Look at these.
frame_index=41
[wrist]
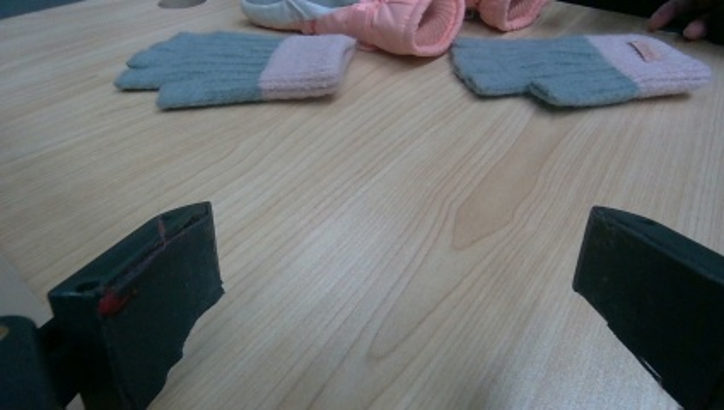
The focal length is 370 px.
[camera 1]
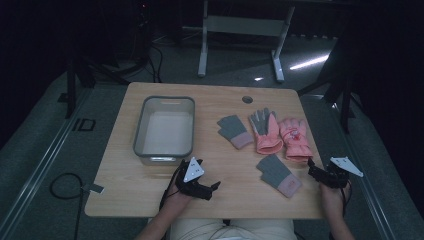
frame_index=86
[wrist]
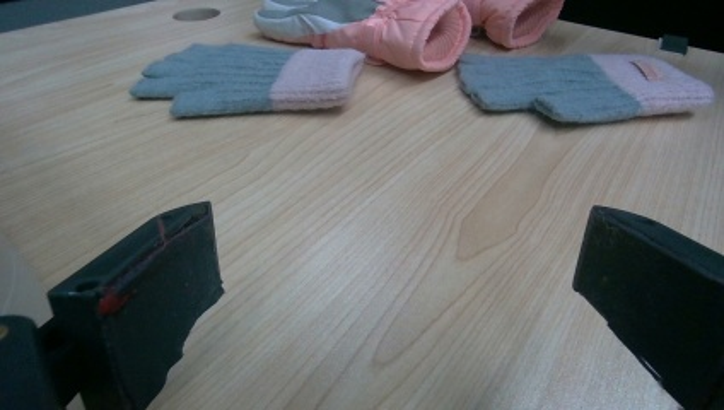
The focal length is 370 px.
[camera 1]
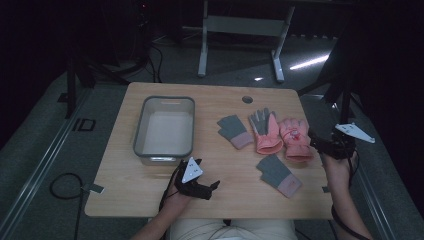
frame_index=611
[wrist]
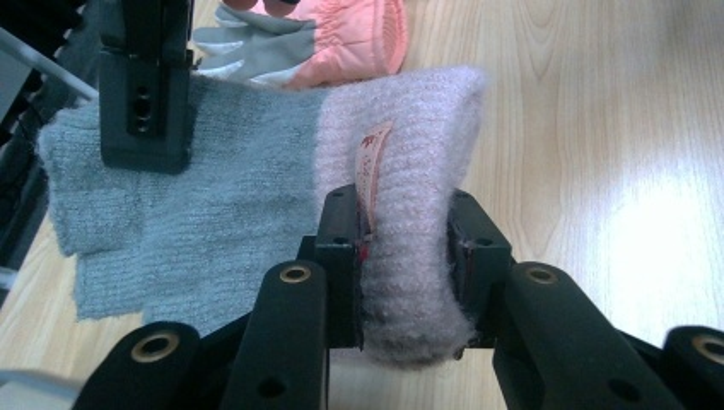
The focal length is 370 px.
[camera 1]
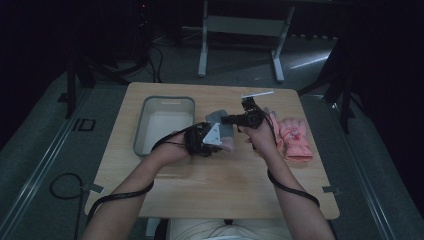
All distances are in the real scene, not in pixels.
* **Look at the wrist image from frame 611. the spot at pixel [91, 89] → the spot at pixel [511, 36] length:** 66.8 inches
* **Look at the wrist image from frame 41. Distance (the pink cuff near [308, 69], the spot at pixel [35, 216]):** 6.4 inches
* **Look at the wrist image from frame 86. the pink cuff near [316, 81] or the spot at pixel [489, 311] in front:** the spot at pixel [489, 311]
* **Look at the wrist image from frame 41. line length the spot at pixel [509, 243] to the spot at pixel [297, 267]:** 3.5 inches
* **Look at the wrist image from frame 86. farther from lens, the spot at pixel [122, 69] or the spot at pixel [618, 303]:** the spot at pixel [122, 69]
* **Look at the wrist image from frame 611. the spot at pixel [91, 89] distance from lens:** 57.1 inches
